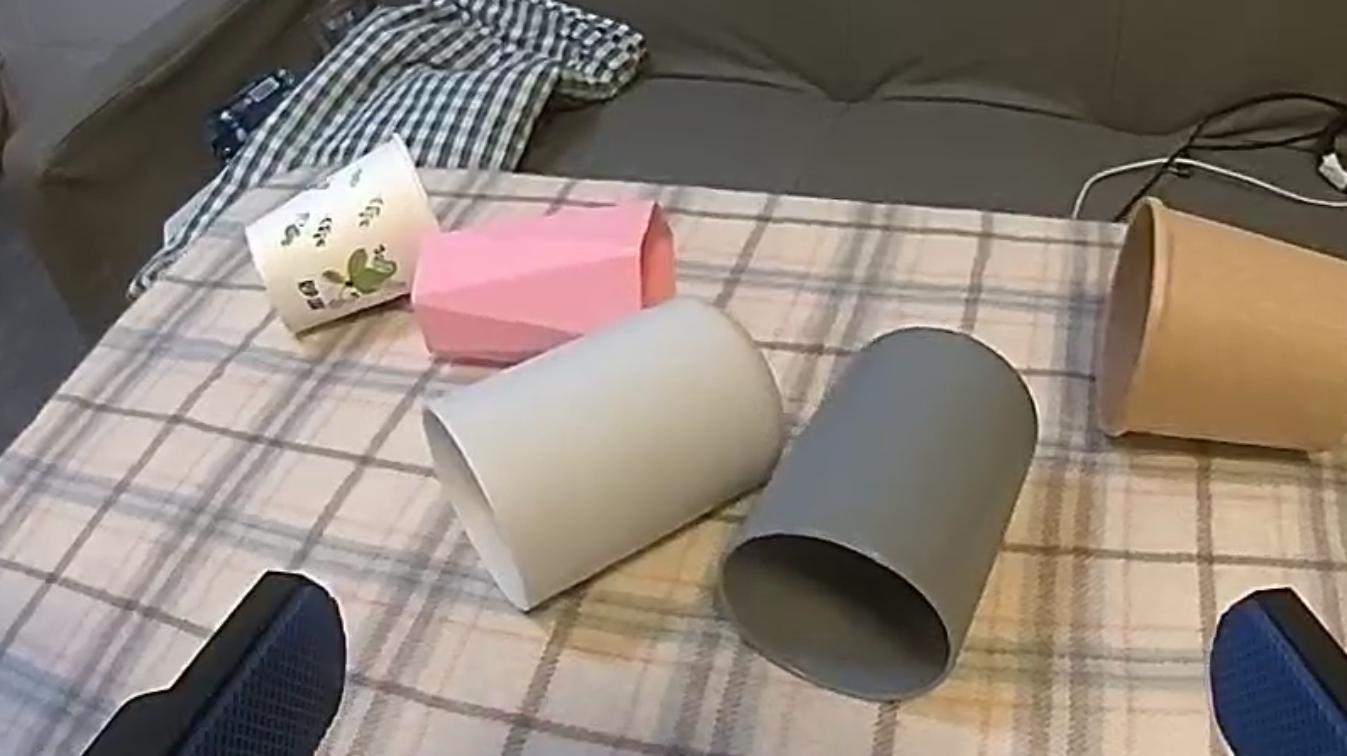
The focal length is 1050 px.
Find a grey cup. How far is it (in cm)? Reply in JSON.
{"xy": [882, 459], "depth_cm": 28.4}
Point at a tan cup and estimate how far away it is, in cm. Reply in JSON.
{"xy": [1239, 335], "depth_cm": 32.9}
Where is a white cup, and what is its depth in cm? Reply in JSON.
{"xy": [337, 252], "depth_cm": 41.3}
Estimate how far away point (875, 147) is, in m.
0.968
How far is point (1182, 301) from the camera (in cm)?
33.0
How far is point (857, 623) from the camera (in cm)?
31.3
